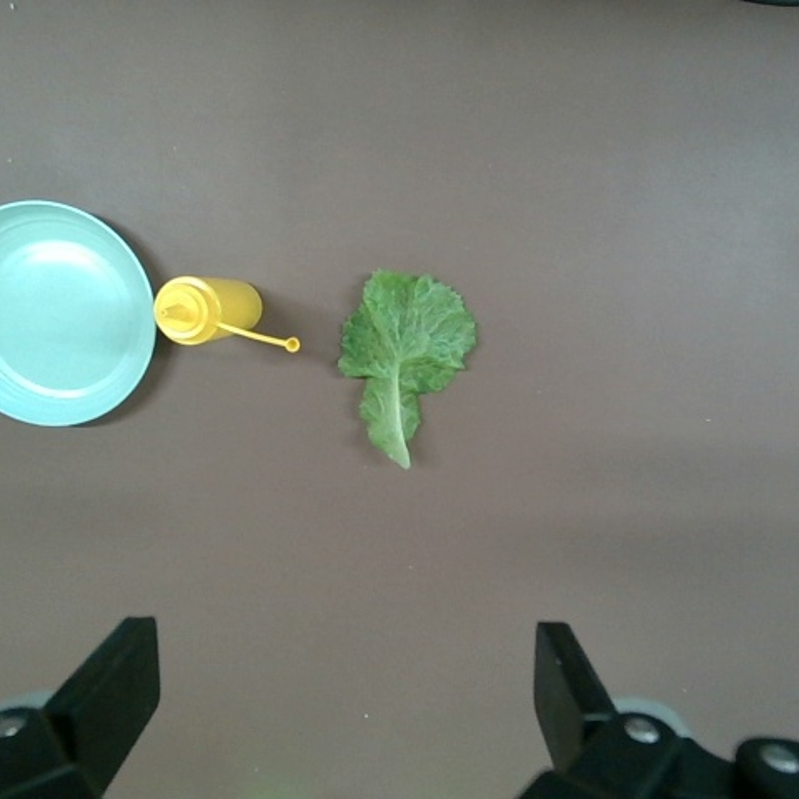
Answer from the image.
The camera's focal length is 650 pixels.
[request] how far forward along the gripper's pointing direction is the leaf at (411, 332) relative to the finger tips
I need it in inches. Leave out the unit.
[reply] 16.5
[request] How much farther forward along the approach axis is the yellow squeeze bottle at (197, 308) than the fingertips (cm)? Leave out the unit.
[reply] 28.7
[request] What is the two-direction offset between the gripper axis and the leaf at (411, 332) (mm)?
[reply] right by 29, up by 74
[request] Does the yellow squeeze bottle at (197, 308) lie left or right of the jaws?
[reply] left
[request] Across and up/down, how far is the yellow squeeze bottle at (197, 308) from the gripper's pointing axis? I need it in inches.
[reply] left by 4.8, up by 3.6
